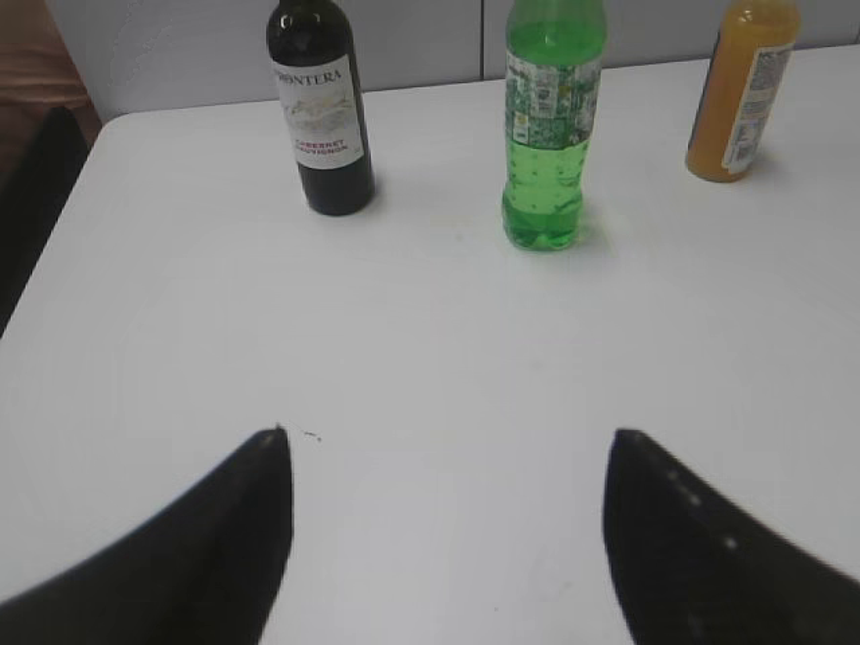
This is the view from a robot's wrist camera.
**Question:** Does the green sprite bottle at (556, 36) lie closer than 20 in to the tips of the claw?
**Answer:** yes

